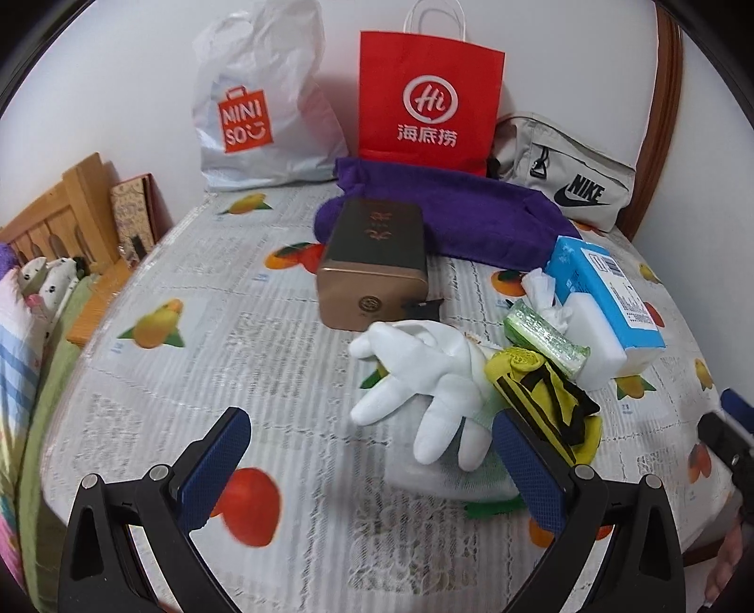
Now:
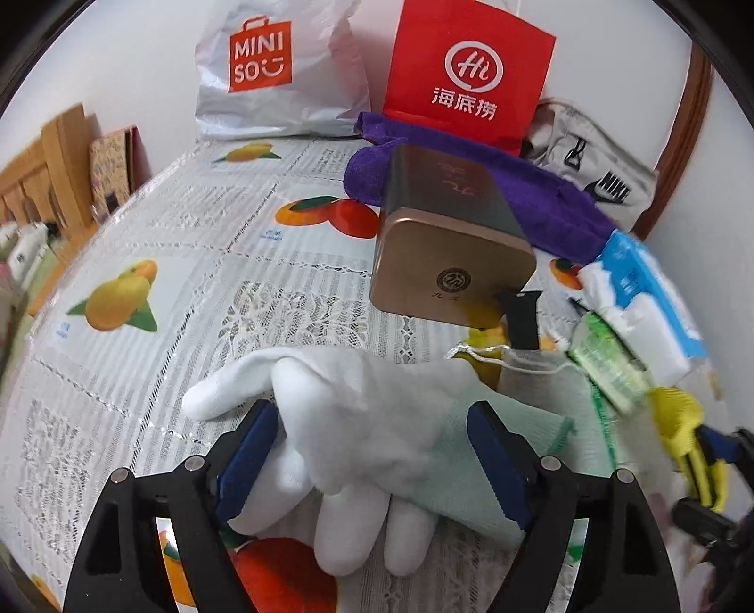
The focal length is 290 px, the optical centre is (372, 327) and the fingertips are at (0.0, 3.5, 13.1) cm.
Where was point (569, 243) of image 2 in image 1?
[513, 254]
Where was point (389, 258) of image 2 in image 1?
[324, 295]
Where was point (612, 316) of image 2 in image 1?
[546, 316]
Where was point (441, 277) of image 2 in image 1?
[360, 303]
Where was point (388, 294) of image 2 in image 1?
[330, 316]
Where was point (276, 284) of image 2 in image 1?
[263, 313]
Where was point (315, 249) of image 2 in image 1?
[290, 286]
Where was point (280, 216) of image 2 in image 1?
[268, 262]
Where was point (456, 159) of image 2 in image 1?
[391, 204]
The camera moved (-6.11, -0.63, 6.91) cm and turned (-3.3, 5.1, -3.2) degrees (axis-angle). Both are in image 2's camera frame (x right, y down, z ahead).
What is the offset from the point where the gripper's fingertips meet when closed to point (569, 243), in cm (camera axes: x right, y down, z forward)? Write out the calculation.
Match in image 1: (513, 254)
Lens distortion: too large to triangulate
Estimated depth: about 23.7 cm
Right of the camera: about 20.0 cm
Down from the camera: about -8.6 cm
Offset = (right, down, depth) - fingertips = (20.0, -8.6, 23.7) - (0.0, 3.5, 13.1) = (20.0, -12.1, 10.6) cm
Is that point where the fingertips would close? no
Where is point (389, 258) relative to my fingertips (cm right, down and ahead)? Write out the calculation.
Match in image 1: (324, 295)
Lens distortion: small
With the camera's turn undone = (324, 295) rotated by (3.3, -5.1, 3.2) degrees = (299, 274)
Shift in x = 299 - 389 = -90 px
Pixels from centre = 299 - 372 = -73 px
Depth = (focal length * move right - pixels from centre * move ahead) / shift = (290 * (-6.11) - (-73) * 6.91) / (-90) = (-1771.9 - (-504.43)) / (-90) = -1267.47 / (-90) = 14.1 cm
Right of the camera = (x - centre x) * depth / focal length = (389 - 372) * 14.1 / 290 = 0.8 cm
Down from the camera = (y - centre y) * depth / focal length = (258 - 327) * 14.1 / 290 = -3.4 cm
Offset = (right, down, depth) - fingertips = (0.8, -3.4, 14.1) - (0.0, 3.5, 13.1) = (0.8, -6.9, 1.0) cm
Is that point where the fingertips would close? no
